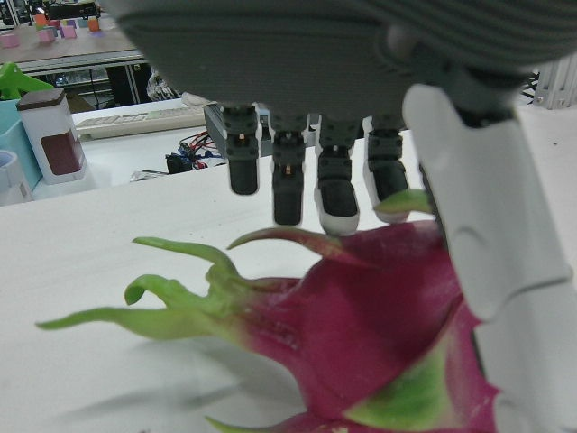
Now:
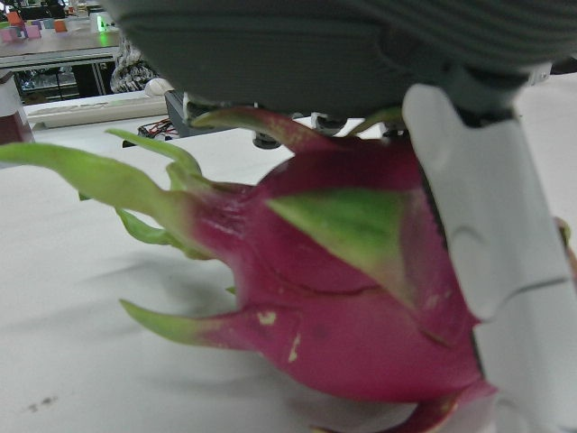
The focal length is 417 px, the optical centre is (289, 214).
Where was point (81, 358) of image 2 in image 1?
[167, 392]
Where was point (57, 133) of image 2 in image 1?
[102, 144]
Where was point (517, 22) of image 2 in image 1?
on the gripper
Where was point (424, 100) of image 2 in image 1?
on the gripper
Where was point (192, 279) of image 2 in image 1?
hidden
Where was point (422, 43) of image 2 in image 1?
on the gripper
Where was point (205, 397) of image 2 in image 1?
out of view
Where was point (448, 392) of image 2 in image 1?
out of view
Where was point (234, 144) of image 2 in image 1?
hidden
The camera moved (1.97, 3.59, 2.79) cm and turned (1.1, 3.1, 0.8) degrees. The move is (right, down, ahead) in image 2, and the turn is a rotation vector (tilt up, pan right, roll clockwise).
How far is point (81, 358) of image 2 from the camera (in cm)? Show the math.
Match in image 1: (167, 392)
Lens distortion: small
Corrected for the turn = (167, 392) rotated by (-1.1, -3.1, -0.8) degrees = (144, 407)
Parallax in x = 144 - 81 = 63 px
Pixels from centre = 144 - 289 = -145 px
Depth = (focal length · move right - pixels from centre · move ahead) / parallax = (417 · 1.97 - (-145) · 2.79) / 63 = (821.49 - (-404.55)) / 63 = 1226.04 / 63 = 19.5 cm
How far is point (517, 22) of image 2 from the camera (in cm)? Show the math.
Match in image 1: it moves with the camera, so can't triangulate
Estimated depth ≈ 6.1 cm
